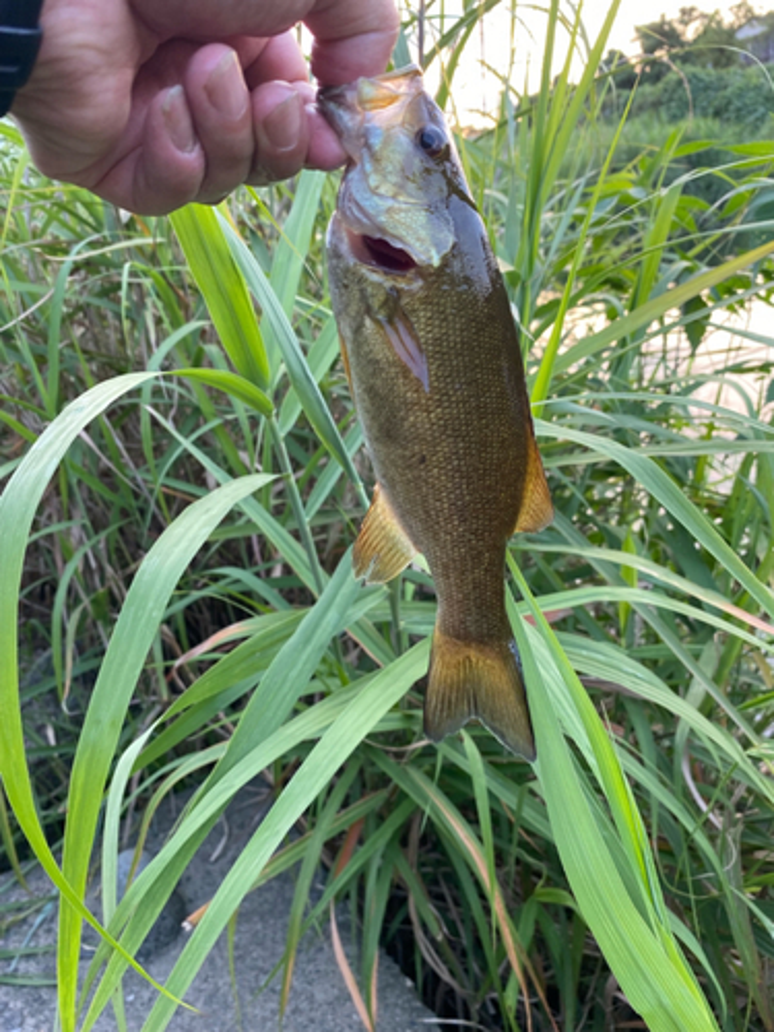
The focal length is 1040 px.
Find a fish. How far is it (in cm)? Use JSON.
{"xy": [436, 389], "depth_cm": 34.6}
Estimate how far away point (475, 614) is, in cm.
36.8
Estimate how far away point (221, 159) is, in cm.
42.2
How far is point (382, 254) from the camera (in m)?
0.36
